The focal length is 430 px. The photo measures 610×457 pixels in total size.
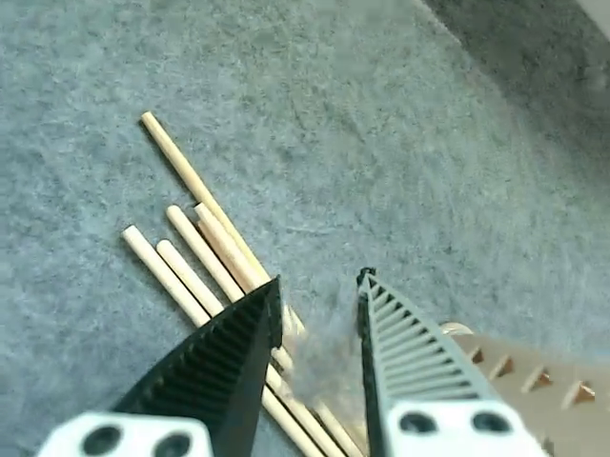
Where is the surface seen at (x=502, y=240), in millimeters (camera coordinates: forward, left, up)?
(244, -112, -6)

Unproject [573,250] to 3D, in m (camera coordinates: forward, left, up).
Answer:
(0.268, -0.167, -0.013)

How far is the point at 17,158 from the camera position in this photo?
151mm

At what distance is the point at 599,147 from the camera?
287 mm

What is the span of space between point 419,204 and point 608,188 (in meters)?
0.158

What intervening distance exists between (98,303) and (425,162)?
16.7cm

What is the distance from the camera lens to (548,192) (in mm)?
263

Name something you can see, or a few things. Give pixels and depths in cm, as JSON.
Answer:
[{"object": "grey counter", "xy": [381, 114], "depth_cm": 21.7}]

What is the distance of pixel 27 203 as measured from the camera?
15.1 centimetres

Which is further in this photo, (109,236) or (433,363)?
(109,236)

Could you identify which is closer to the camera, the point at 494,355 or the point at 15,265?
the point at 15,265

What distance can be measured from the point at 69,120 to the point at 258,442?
14.6 centimetres

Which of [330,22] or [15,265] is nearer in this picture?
[15,265]

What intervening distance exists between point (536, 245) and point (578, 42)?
14.5 cm

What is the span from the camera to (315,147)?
20.0 cm

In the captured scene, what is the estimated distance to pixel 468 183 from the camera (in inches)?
9.31

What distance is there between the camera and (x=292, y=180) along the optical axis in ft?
0.636

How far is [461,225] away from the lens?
0.762 feet
